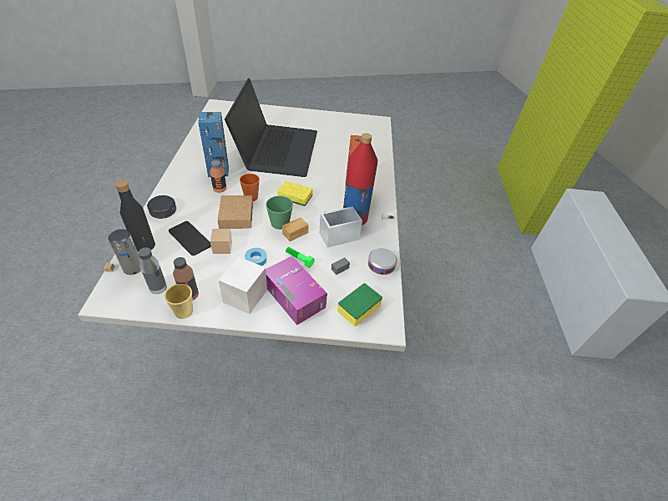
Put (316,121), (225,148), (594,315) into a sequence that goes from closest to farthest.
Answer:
(225,148) < (316,121) < (594,315)

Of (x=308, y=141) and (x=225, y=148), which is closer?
(x=225, y=148)

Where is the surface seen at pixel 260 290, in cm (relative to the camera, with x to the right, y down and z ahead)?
(-19.7, 10.7, 109.4)

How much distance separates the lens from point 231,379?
1.859 m

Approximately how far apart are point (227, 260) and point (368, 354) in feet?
3.440

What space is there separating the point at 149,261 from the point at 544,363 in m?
1.905

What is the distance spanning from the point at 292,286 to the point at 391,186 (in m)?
0.645

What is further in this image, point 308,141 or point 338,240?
point 308,141

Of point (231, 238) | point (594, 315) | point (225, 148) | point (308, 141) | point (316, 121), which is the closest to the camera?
point (231, 238)

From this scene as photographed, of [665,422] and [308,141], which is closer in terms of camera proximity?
[308,141]

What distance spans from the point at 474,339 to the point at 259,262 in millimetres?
1388

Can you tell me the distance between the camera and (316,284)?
1082mm

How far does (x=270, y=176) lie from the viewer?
150.6cm

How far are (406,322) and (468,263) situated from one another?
2.076 feet

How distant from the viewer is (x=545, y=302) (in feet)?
7.573

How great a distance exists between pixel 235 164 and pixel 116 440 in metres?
1.216

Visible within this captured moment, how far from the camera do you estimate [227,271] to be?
104.9cm

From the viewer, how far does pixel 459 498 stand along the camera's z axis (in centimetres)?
158.7

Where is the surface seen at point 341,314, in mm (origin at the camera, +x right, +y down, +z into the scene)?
(21, 172, 1092)

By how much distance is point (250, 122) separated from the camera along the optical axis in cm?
156.7

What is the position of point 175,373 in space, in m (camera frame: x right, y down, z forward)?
(-0.726, 0.565, 1.859)

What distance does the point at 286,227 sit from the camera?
126.9cm

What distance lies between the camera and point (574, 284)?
6.918 feet
